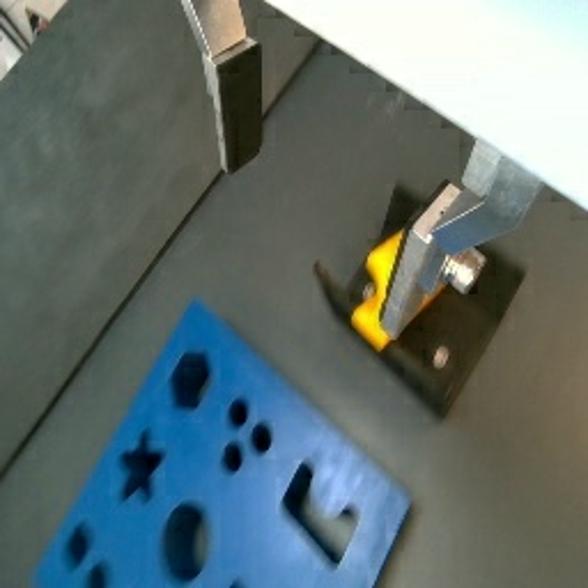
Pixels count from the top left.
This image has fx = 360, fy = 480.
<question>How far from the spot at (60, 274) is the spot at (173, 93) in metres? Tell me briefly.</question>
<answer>Just about 0.204m.</answer>
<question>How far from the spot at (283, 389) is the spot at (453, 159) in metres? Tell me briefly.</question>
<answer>Just about 0.243m.</answer>
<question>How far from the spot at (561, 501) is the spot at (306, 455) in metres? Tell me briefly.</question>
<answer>Just about 0.179m.</answer>
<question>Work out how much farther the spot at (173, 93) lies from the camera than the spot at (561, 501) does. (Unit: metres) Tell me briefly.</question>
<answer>Around 0.173m deeper.</answer>
